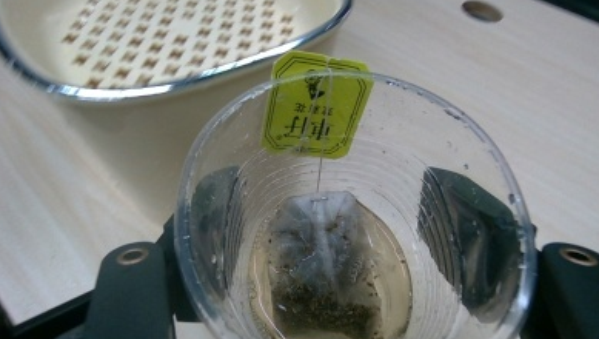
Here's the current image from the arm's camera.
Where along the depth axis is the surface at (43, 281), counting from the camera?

approx. 19.3 cm

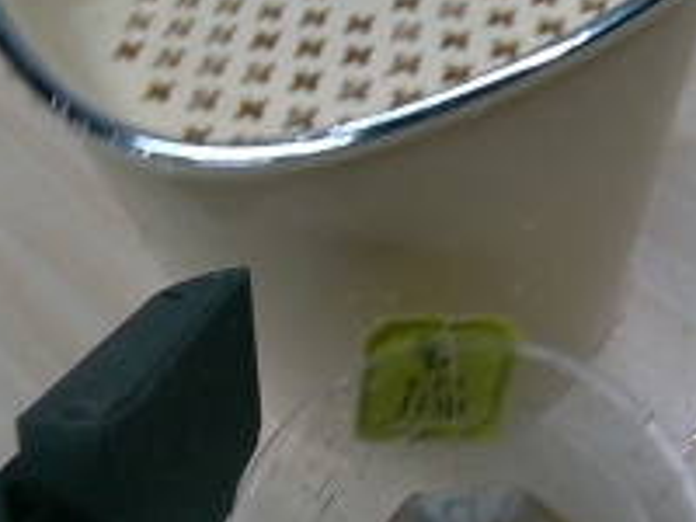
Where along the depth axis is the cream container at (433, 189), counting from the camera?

approx. 12.7 cm

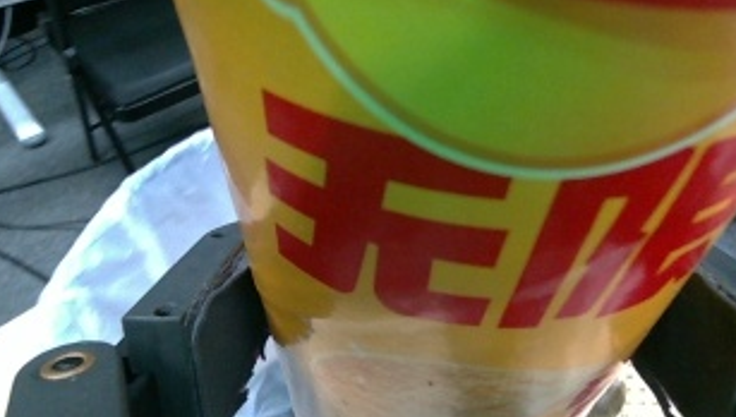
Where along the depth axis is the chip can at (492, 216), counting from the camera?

approx. 4.7 cm

